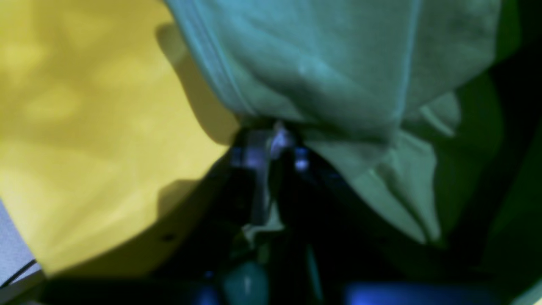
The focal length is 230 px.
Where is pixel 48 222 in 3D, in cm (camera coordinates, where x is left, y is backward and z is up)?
(11.1, -11.4, -3.5)

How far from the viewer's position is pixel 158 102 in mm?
127

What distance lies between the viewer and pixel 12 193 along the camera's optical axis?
0.366 feet

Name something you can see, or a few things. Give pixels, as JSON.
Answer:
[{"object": "green fabric", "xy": [330, 71]}]

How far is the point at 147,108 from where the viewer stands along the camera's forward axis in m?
0.13

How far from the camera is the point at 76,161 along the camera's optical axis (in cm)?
11.8

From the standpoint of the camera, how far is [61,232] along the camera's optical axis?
11.5 cm

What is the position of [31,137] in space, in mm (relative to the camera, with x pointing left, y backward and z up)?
(120, -114, 8)

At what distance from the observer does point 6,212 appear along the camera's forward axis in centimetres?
11.1

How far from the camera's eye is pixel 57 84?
11.7cm

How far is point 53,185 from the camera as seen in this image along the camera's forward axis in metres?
0.12

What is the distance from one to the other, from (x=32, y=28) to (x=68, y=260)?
0.386ft

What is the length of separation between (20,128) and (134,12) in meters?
0.08

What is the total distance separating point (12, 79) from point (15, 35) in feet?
0.07
